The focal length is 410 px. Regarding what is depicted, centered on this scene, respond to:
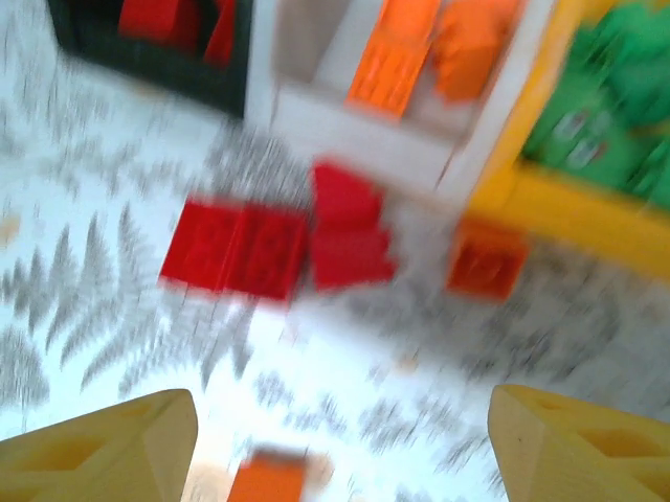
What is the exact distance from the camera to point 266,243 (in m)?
0.209

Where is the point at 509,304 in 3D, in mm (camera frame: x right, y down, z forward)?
(91, 29, 216)

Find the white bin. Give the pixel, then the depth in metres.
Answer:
[356,131], 0.199 metres

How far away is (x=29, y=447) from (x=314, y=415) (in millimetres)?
156

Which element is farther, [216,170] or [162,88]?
[216,170]

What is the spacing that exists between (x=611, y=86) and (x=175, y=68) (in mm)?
225

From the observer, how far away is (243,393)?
0.696 ft

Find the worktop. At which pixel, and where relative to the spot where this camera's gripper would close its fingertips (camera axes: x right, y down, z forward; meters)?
(94, 303), offset (-0.137, -0.006, 0.134)

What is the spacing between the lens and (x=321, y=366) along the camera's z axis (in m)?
0.214

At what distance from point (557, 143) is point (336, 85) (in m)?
0.128

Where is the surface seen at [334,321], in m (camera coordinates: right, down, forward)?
(-0.002, 0.038, 0.219)

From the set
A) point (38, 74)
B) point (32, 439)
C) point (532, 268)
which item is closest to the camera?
point (32, 439)

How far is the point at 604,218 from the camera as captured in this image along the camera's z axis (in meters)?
0.181

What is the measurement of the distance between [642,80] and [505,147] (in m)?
0.093

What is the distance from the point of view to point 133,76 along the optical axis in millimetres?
223

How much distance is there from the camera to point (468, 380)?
208 mm

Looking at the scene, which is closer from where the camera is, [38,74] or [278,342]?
[278,342]

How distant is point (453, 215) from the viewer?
0.228 metres

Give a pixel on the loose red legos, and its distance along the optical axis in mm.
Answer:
(236, 251), 206 mm

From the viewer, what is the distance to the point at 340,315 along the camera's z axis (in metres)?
0.219
